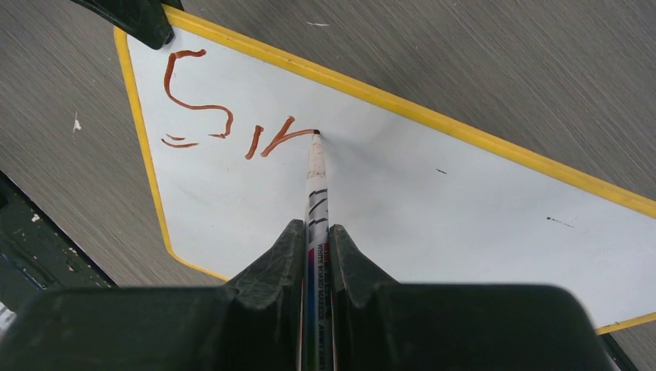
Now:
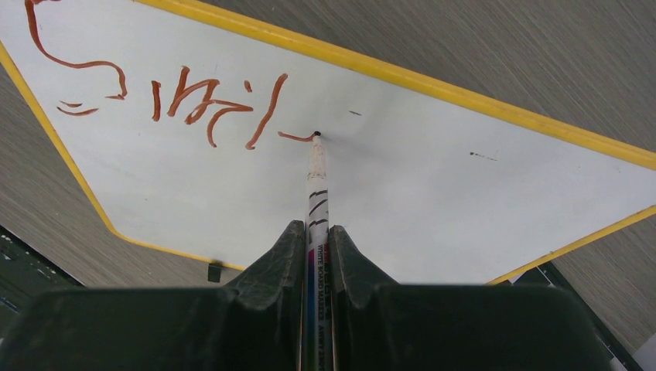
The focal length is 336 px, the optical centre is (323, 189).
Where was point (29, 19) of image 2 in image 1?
[167, 68]
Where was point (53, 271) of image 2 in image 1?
[109, 285]
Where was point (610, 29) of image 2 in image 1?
out of view
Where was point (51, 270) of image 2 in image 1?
[107, 284]
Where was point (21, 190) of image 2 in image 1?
[92, 206]
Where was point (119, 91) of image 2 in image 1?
[223, 131]
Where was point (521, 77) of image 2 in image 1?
[576, 134]
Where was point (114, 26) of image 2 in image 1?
[239, 78]
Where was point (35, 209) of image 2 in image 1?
[101, 225]
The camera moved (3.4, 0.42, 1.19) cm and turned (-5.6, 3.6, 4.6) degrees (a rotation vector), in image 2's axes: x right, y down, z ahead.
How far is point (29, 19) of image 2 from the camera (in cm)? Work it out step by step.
Same point in image 1: (167, 68)
Lens distortion: small
Corrected for the turn = (167, 68) rotated by (5.6, -3.6, -4.6) degrees = (122, 40)
Shift in x = 122 - 29 = 93 px
Pixels from centre = 122 - 323 = -201 px
Depth = (focal length * move right - pixels from centre * move ahead) / shift = (336 * 3.4 - (-201) * 1.19) / 93 = (1142.4 - (-239.19)) / 93 = 1381.59 / 93 = 14.9 cm
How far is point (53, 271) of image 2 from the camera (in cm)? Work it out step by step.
Same point in image 1: (109, 285)
Lens distortion: small
Corrected for the turn = (109, 285) rotated by (5.6, -3.6, -4.6) degrees = (92, 271)
Shift in x = 92 - 53 = 39 px
Pixels from centre = 92 - 323 = -231 px
Depth = (focal length * move right - pixels from centre * move ahead) / shift = (336 * 3.4 - (-231) * 1.19) / 39 = (1142.4 - (-274.89)) / 39 = 1417.29 / 39 = 36.3 cm
